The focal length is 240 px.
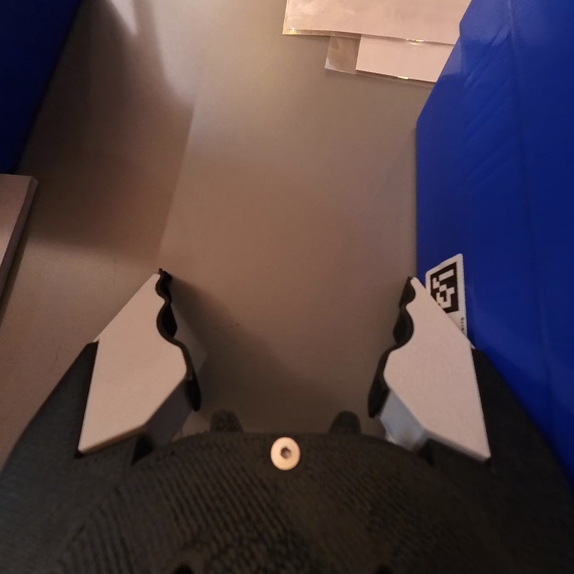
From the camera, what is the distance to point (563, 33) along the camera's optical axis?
0.207 feet

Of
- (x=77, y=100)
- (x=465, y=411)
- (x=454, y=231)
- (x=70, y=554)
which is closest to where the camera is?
(x=70, y=554)

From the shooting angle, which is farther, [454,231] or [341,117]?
[341,117]

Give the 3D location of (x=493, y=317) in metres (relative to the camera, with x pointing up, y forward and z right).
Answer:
(-0.010, 0.080, 0.068)

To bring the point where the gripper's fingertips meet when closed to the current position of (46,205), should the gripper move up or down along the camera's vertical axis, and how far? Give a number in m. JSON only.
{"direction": "up", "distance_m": 0.037}

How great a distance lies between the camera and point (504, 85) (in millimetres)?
84

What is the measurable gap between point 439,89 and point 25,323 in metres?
0.269

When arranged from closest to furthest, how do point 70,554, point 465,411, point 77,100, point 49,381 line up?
point 70,554
point 465,411
point 49,381
point 77,100

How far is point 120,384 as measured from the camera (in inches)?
2.66

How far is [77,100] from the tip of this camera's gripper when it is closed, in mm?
186

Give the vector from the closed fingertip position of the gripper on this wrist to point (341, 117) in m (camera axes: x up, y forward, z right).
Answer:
(0.104, 0.015, 0.038)

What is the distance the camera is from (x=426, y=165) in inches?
5.64

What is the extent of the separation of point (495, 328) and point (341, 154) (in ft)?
0.446

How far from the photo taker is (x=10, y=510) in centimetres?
4.5

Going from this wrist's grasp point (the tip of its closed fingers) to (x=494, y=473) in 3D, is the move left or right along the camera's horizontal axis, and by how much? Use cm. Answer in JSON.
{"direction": "right", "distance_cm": 4.3}

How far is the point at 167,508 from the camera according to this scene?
0.139 feet

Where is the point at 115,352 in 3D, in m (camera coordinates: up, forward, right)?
(-0.021, 0.077, -0.055)

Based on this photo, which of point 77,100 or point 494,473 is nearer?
point 494,473

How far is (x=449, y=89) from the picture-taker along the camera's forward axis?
0.405 ft

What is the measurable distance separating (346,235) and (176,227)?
107 mm

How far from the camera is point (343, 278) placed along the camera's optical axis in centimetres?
14.5

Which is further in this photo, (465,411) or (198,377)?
(198,377)

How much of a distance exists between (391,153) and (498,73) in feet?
0.251

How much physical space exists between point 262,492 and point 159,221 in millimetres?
152

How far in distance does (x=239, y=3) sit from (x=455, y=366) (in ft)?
0.932

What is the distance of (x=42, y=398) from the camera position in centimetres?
12.9

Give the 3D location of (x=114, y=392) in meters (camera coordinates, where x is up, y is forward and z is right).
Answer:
(-0.029, 0.065, -0.047)
